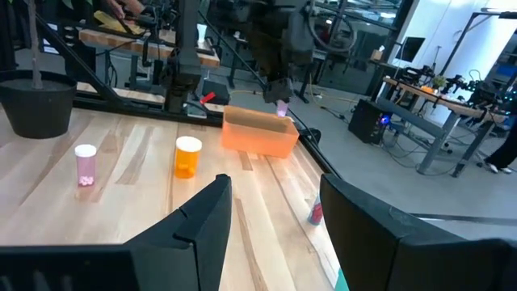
### Can the hand, opened 0.3 m, get around the orange bin?
yep

### Between the white cap @ (85, 149) and the orange bin @ (259, 132), what's the distance? Measure in m. Tell me briefly.
~0.338 m

### Pick the nearer of the white cap @ (85, 149) and the orange bin. Tell me briefly.
Pretty sure it's the white cap.

